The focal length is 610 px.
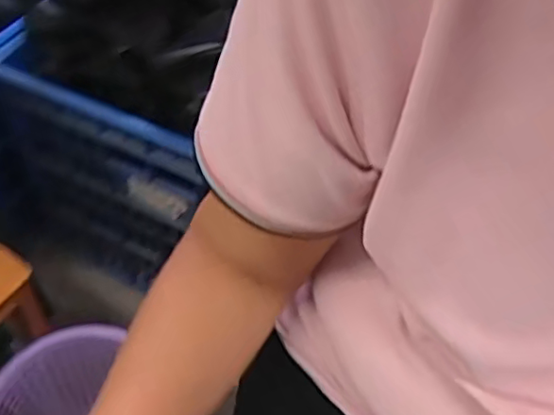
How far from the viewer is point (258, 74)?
0.856 ft

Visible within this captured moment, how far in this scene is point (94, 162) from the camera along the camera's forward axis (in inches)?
37.59

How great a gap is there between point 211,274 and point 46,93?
0.618 meters

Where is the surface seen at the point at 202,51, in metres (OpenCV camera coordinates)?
(-0.100, -0.209, 0.809)

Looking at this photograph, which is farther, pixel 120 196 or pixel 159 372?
pixel 120 196

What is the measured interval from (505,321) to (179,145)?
2.005 feet

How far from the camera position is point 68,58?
0.945 meters

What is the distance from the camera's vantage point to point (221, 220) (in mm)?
375

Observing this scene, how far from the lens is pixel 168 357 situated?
340mm

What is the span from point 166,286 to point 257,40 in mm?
162

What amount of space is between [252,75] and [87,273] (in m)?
1.004

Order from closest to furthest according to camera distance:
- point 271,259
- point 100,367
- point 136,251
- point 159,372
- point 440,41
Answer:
point 440,41
point 159,372
point 271,259
point 100,367
point 136,251

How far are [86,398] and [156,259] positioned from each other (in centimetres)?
25.6

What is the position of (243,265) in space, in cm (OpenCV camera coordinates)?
(-2.0, 3.4, 36.5)

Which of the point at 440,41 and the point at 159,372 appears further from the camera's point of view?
the point at 159,372

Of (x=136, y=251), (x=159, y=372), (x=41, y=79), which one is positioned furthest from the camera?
(x=136, y=251)

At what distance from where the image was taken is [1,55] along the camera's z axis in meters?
0.902

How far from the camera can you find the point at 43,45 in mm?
930

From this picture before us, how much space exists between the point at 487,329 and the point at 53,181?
891 millimetres

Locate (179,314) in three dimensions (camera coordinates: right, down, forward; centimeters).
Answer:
(-5.5, 6.0, 34.6)

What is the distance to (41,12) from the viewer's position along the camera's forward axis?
36.89 inches

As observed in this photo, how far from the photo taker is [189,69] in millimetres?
808

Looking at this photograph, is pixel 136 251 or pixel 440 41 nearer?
pixel 440 41
